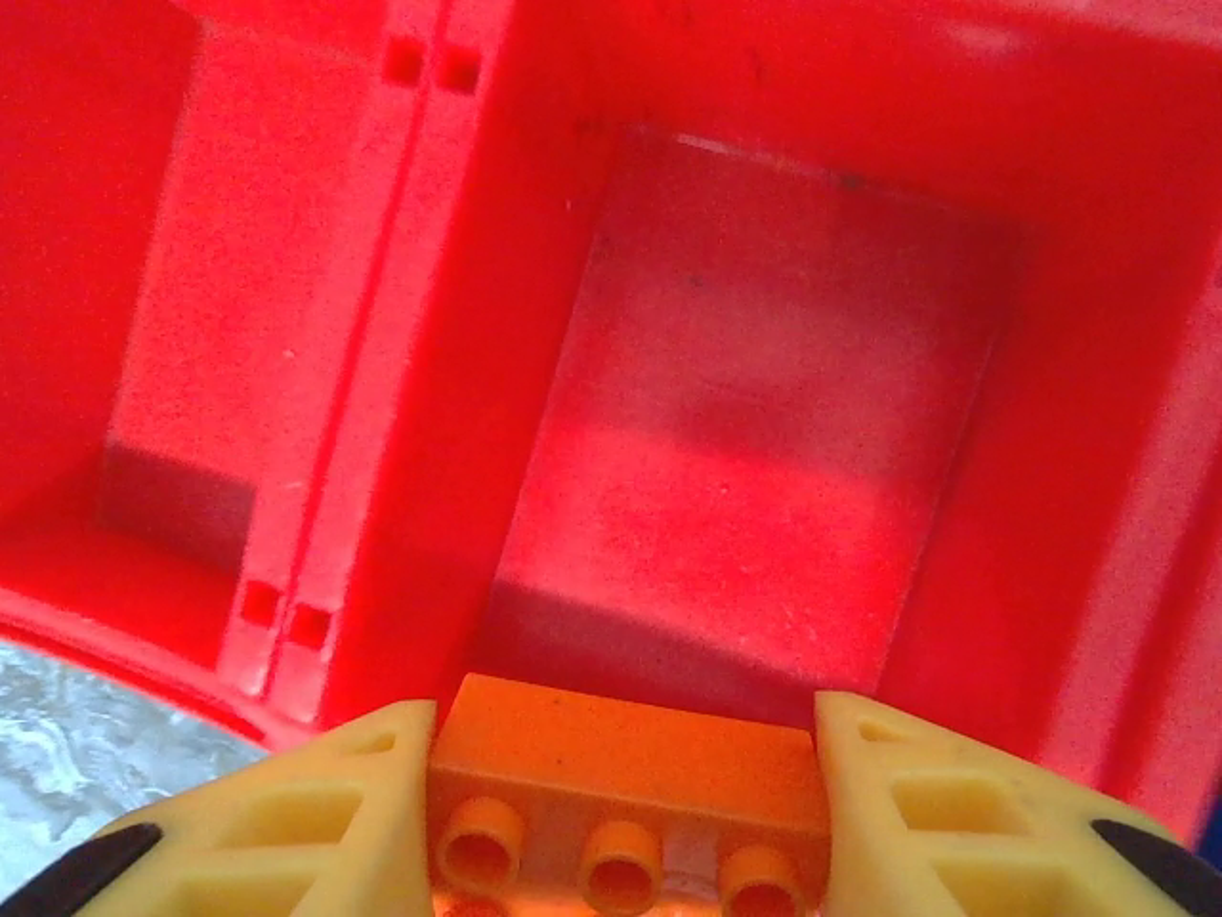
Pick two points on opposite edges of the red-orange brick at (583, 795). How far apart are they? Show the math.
Physical size: about 3.6 cm
Opposite edges: (428, 795), (825, 795)
Size in the image = 825 - 428 = 397 px
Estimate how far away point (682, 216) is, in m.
0.18
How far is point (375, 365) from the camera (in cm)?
11.6
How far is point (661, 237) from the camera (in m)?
0.18
